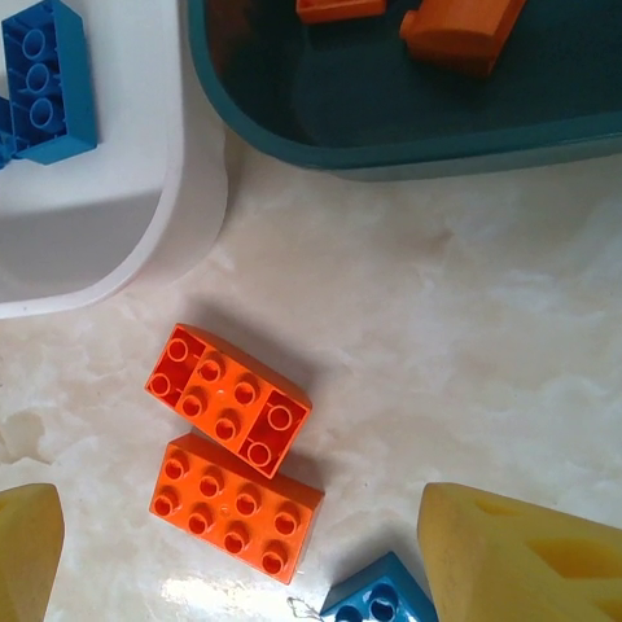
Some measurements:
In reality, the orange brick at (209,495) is 0.03 m wide.
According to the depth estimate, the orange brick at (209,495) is 0.20 m from the camera.
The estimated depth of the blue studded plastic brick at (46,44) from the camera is 0.22 m.
